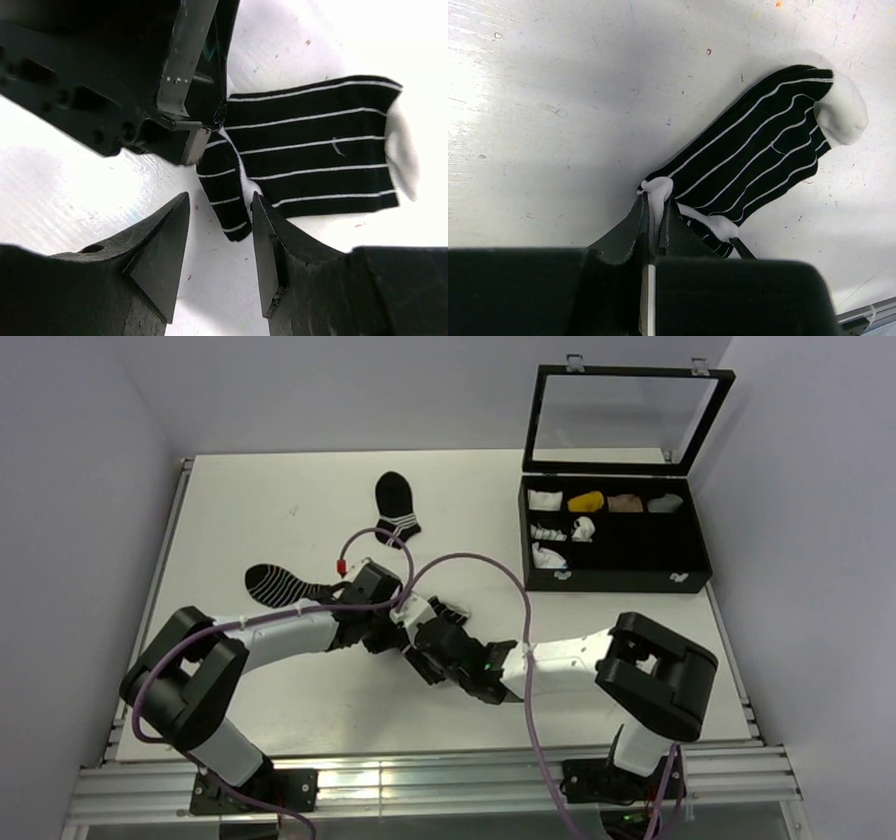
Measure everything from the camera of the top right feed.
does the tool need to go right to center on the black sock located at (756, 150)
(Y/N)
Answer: Y.
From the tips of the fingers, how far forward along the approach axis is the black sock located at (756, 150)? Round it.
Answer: Approx. 0.03 m.
